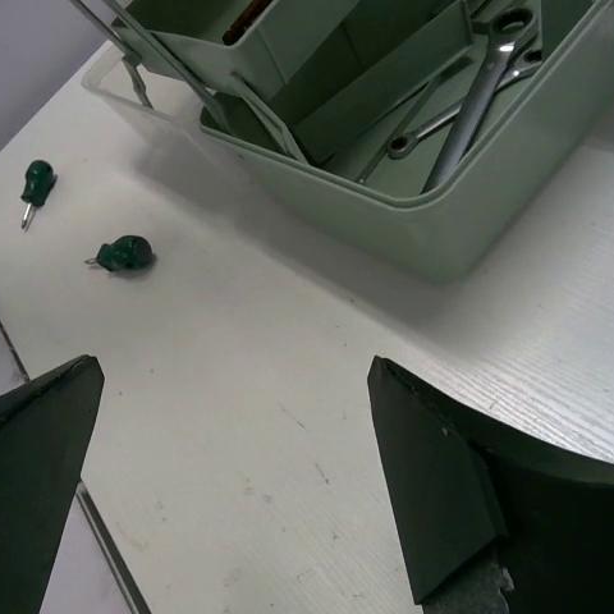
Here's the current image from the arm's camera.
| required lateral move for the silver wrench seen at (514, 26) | right |
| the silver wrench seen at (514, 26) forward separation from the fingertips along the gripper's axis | 0.358 m |
